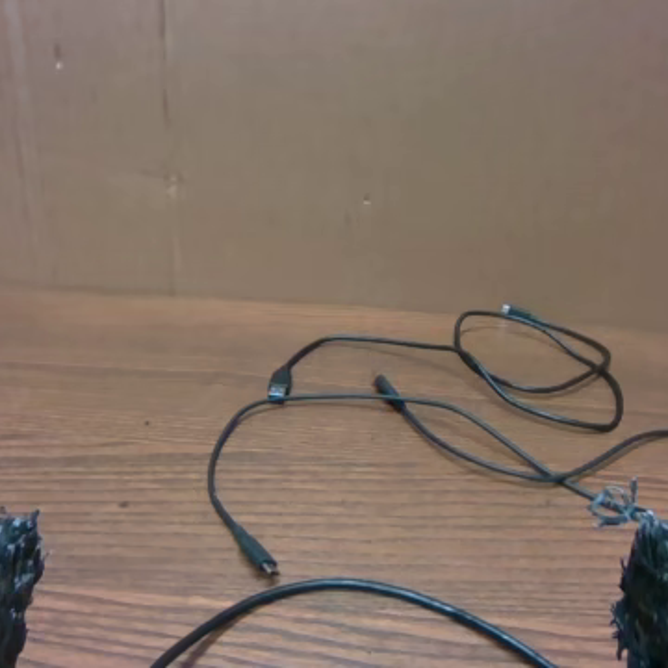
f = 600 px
Please say whether the small plug at pixel 281,379 lies to the right of the robot's hand. Return a boolean.
=> False
How far should the end effector advance along its axis to be level with the small plug at pixel 281,379? Roughly is fine.
=> 348 millimetres.
